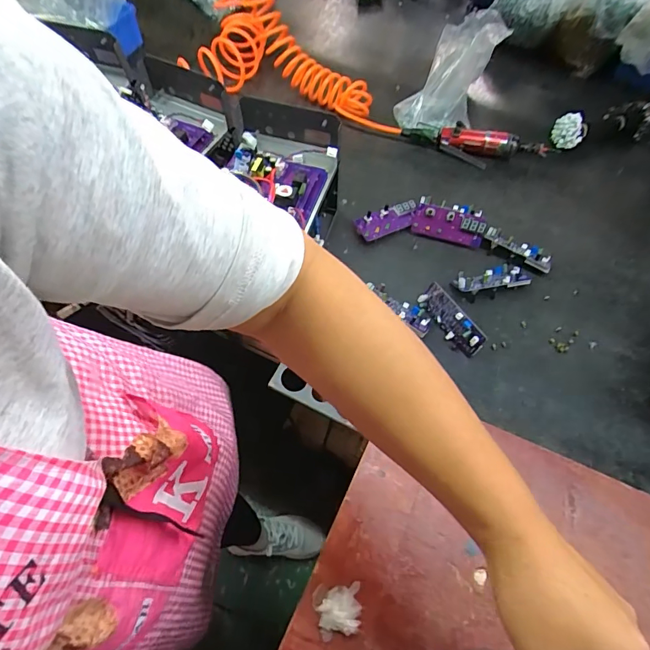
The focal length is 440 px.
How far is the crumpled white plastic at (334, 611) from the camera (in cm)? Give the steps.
Edge pixels: (329, 588), (329, 640)
Real span across the view ~ 5.2 cm
Span in the image = 640 - 588 = 52 px
Depth = focal length * real span / span in the image = 440 * 5.2 / 52 = 44.0 cm
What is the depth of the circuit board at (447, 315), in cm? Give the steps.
Edge pixels: (424, 291), (478, 352)
Real span across the view ~ 11.8 cm
Span in the image = sqrt((478 - 424)**2 + (352 - 291)**2) = 81 px
Depth = focal length * real span / span in the image = 440 * 11.8 / 81 = 64.1 cm
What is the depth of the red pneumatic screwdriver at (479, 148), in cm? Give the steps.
Edge pixels: (401, 129), (542, 157)
Real span across the view ~ 26.8 cm
Span in the image = sqrt((542 - 401)**2 + (157 - 129)**2) = 144 px
Depth = focal length * real span / span in the image = 440 * 26.8 / 144 = 81.9 cm
